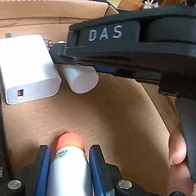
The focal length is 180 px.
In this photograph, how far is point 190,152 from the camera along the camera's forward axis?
3.42 inches

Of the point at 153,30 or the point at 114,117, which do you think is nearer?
the point at 153,30

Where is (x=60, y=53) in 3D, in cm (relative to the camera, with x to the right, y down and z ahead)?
(-3.0, -3.6, 14.2)

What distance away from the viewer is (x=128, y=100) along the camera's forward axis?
0.646ft

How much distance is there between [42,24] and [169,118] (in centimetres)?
19.3

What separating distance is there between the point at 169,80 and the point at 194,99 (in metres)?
0.019

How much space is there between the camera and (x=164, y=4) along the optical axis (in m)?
2.100

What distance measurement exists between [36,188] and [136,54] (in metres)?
0.074

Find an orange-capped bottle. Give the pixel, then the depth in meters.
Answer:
(68, 186), 0.084 meters

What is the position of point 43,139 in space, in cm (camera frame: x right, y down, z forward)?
(-4.3, 3.3, 13.5)

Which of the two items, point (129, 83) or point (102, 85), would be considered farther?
point (129, 83)

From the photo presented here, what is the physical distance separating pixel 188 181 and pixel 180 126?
0.108 feet

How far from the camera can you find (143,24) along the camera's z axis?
0.065 meters

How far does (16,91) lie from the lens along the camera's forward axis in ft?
0.427

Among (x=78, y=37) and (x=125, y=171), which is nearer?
(x=78, y=37)

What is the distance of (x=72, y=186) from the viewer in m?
0.084

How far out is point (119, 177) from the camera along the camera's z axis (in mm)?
88

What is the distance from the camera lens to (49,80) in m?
0.141
